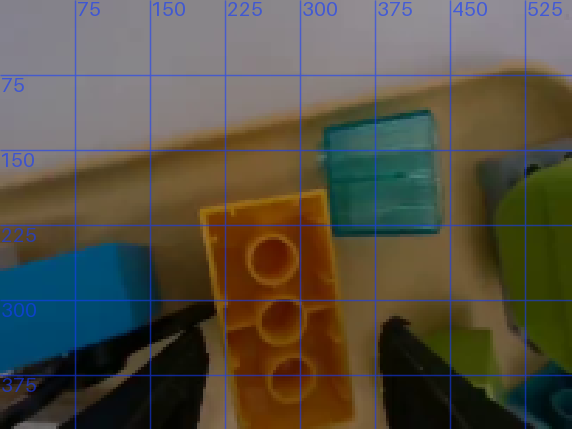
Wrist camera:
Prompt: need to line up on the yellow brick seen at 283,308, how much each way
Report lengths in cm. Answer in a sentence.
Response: To aim the arm at the yellow brick seen at 283,308, jog it 0.3 centimetres left and 1.4 centimetres up.

